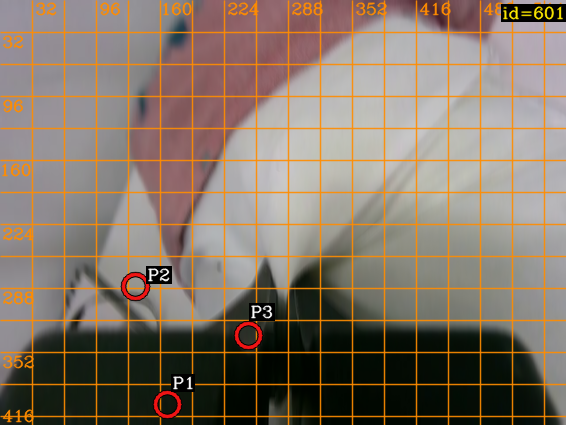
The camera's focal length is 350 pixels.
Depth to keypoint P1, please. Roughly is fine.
3 centimetres.

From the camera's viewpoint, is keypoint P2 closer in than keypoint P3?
Nope.

